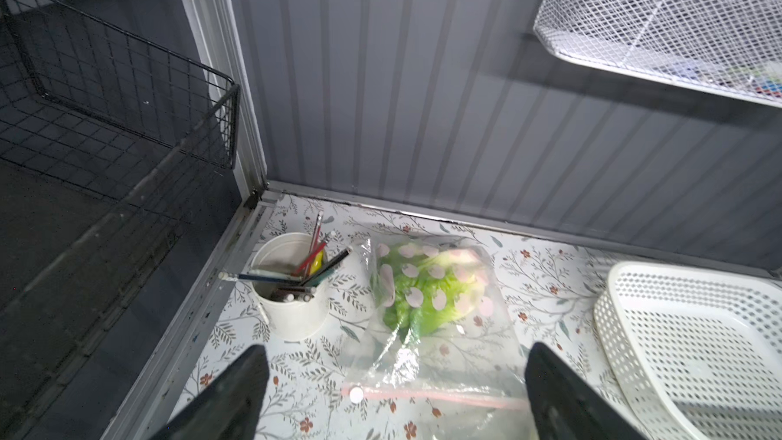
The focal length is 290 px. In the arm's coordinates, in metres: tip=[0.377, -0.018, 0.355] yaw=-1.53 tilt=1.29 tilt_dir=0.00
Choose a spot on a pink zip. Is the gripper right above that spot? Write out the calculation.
Pink zip: at (430, 394)
Where the gripper would land: below the image
Gap right in the image ~ 0.088 m
Gap up in the image ~ 0.072 m
Image right, in the arm's axes = (cos(yaw), sin(yaw)) = (cos(-1.53), sin(-1.53)) = (0.041, -0.999)
Image up, in the arm's axes = (-sin(yaw), cos(yaw)) = (0.999, 0.041)
Move = gap right * image right + gap up * image up = 0.088 * (0.041, -0.999) + 0.072 * (0.999, 0.041) = (0.076, -0.085) m
Goal = tip + move = (0.377, -0.018) + (0.076, -0.085) = (0.453, -0.103) m
Distance to move = sqrt(0.076**2 + (-0.085)**2) = 0.114 m
Lined up (within 0.02 m)? 0.114 >= 0.02, so no
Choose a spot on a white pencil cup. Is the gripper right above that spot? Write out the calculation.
White pencil cup: at (289, 307)
Where the gripper would land: below the image
Gap right in the image ~ -0.093 m
Gap up in the image ~ 0.128 m
Image right, in the arm's axes = (cos(yaw), sin(yaw)) = (cos(-1.53), sin(-1.53)) = (0.041, -0.999)
Image up, in the arm's axes = (-sin(yaw), cos(yaw)) = (0.999, 0.041)
Move = gap right * image right + gap up * image up = -0.093 * (0.041, -0.999) + 0.128 * (0.999, 0.041) = (0.124, 0.098) m
Goal = tip + move = (0.377, -0.018) + (0.124, 0.098) = (0.501, 0.080) m
Distance to move = sqrt(0.124**2 + 0.098**2) = 0.158 m
Lined up (within 0.02 m)? 0.158 >= 0.02, so no
